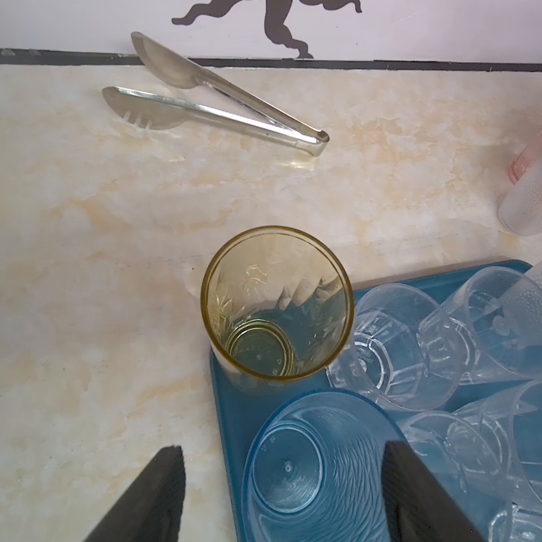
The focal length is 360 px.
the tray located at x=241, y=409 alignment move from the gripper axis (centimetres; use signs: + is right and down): (-3.1, 14.1)
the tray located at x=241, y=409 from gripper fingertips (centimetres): 20.7
